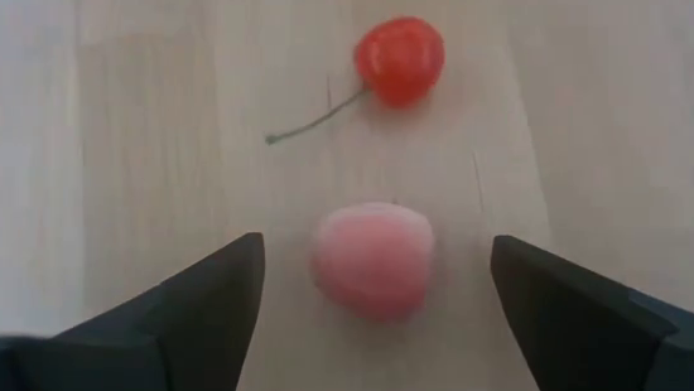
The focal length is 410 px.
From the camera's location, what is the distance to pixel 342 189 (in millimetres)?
125

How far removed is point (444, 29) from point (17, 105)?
0.147 metres

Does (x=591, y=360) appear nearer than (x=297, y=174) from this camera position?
Yes

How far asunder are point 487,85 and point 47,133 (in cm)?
14.6

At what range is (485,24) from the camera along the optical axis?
0.422 feet

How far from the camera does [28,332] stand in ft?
0.420

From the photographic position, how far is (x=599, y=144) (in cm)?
12.0

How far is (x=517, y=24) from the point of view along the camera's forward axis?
0.128m

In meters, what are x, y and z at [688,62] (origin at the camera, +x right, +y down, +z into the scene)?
(0.102, -0.040, 0.121)

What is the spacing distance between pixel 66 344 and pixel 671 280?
13.9 cm

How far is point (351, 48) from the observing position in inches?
5.18

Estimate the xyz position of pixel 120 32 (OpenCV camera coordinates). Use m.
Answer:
(-0.079, -0.057, 0.141)

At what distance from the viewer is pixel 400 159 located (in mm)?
125

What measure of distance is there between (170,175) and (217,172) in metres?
0.016

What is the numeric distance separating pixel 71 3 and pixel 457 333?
0.171 metres

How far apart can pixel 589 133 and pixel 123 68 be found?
0.498 ft

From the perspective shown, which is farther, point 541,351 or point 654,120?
point 654,120

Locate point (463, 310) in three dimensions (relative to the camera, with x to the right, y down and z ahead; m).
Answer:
(0.033, 0.033, 0.117)

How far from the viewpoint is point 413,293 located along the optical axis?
103 millimetres

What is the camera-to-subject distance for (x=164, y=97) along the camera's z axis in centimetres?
13.5

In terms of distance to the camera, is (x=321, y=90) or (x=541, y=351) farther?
(x=321, y=90)
